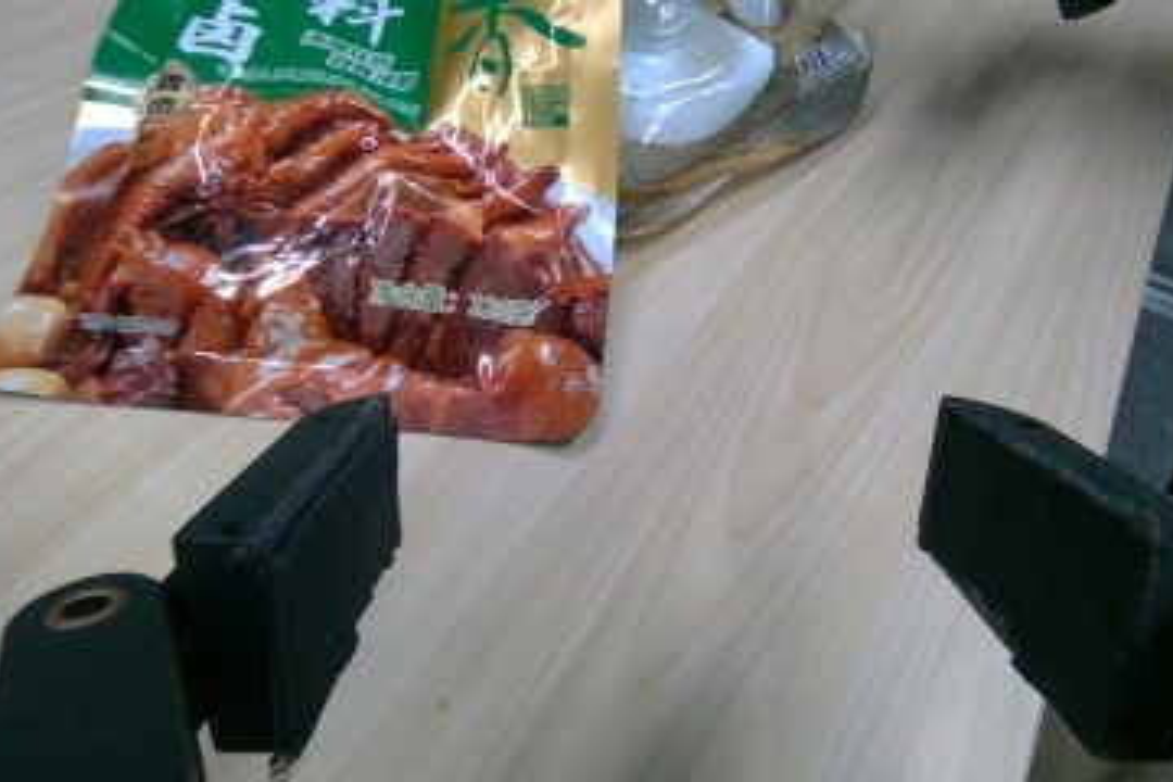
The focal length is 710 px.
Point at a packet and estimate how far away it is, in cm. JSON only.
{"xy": [327, 236], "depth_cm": 18.9}
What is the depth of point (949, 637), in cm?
14.7
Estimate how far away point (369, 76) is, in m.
0.210
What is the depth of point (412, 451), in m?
0.172
